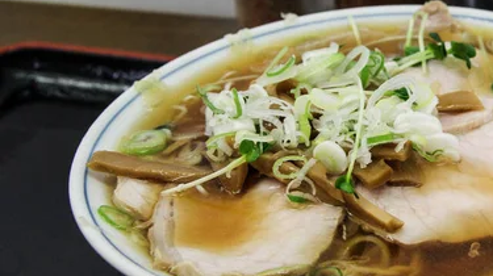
point (x=360, y=274) distance from viewpoint - 20.0 in
the pork slice in broth at (x=481, y=189) distance from viewpoint - 20.9 in
point (x=13, y=218) minus point (x=363, y=192) depth - 4.1 in
the shredded green onion at (x=355, y=142) depth (from camera) - 20.6 in
camera depth of point (x=186, y=263) - 19.8 in
